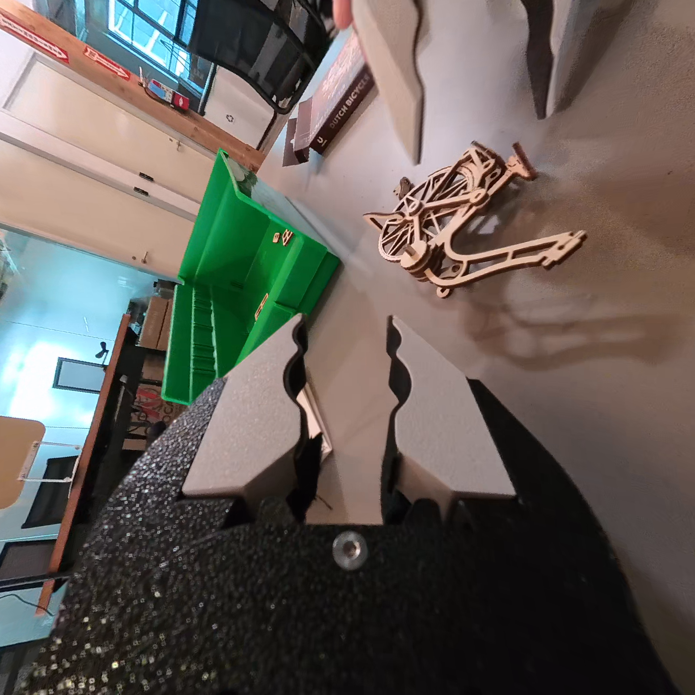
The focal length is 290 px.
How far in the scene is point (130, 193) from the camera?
3.65m

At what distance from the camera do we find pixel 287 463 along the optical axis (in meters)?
0.07

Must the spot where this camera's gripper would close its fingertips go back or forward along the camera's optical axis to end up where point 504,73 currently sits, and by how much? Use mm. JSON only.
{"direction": "forward", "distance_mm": 22}

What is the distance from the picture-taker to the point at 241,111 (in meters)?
3.64

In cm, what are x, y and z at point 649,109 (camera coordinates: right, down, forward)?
(11.9, -9.3, 11.5)

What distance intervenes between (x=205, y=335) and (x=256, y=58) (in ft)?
6.82

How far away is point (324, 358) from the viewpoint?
0.859ft

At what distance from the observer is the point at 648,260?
10.5cm

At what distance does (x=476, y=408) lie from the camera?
0.272 feet

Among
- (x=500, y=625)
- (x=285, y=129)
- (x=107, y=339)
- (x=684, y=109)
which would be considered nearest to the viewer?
(x=500, y=625)

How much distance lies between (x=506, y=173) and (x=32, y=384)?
13.341 feet

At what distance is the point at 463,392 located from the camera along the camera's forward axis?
0.09 meters

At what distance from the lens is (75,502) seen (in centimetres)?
118.2

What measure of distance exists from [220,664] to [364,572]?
22mm

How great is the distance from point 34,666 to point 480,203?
9.250 feet

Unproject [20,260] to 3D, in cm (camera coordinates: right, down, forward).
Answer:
(-328.1, -86.9, 292.2)

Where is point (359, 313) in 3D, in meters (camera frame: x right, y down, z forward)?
(0.010, -0.028, 0.236)

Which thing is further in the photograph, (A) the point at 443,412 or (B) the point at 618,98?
(B) the point at 618,98

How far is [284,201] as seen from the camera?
0.39m

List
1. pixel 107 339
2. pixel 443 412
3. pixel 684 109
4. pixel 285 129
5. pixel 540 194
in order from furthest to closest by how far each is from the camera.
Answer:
pixel 107 339 > pixel 285 129 > pixel 540 194 > pixel 684 109 > pixel 443 412

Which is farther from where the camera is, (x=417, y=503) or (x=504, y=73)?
(x=504, y=73)

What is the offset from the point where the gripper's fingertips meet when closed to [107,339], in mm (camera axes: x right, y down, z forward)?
(-2612, -74, 3024)

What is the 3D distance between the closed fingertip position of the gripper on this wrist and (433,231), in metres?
0.09

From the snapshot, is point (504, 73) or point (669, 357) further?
point (504, 73)

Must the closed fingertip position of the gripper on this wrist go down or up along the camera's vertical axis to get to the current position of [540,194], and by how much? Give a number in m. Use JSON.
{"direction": "up", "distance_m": 0.059}

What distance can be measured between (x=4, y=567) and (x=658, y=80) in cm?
286.5

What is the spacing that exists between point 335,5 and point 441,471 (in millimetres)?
223
